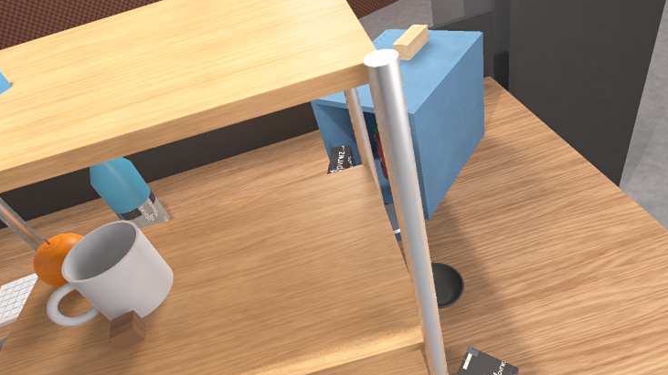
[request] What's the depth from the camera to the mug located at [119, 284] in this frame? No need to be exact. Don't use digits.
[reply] Forty-five centimetres.
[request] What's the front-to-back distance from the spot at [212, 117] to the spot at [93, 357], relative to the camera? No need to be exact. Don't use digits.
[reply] Twenty-five centimetres.
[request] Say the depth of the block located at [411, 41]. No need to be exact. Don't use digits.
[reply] Eighty-four centimetres.
